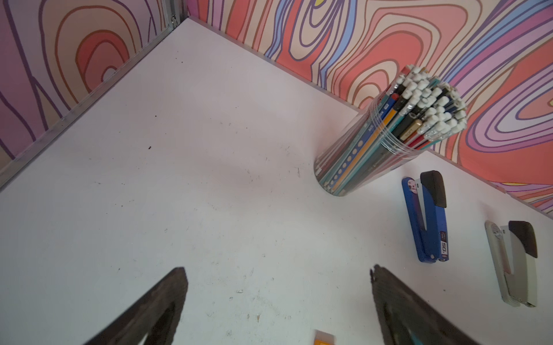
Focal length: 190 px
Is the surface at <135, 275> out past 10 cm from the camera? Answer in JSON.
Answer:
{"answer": true}
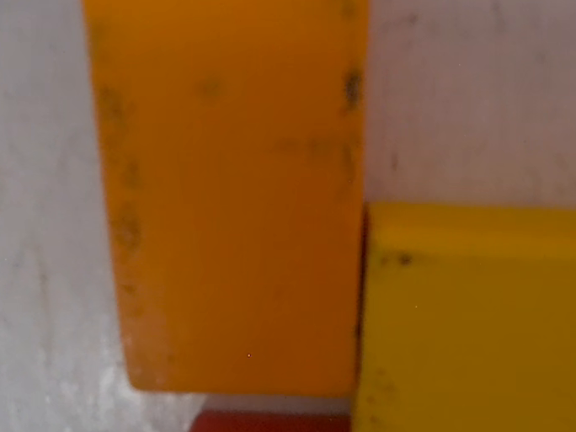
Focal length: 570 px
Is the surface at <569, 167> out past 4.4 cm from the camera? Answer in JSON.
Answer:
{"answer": true}
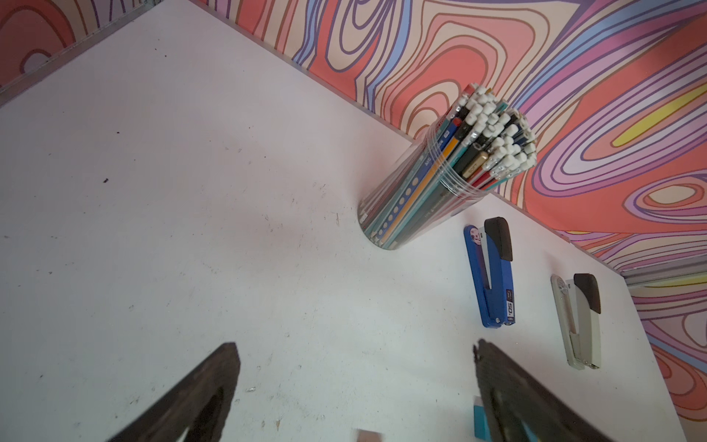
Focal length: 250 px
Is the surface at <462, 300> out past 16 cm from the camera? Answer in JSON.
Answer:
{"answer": true}
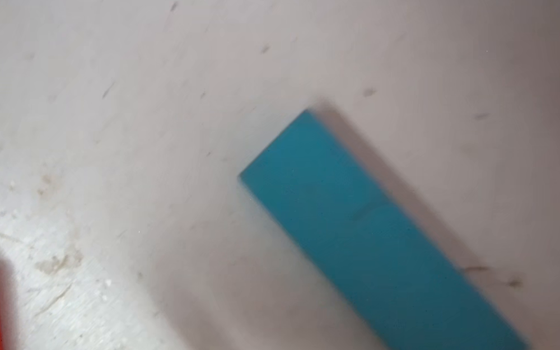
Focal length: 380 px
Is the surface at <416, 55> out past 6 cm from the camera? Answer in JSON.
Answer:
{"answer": true}
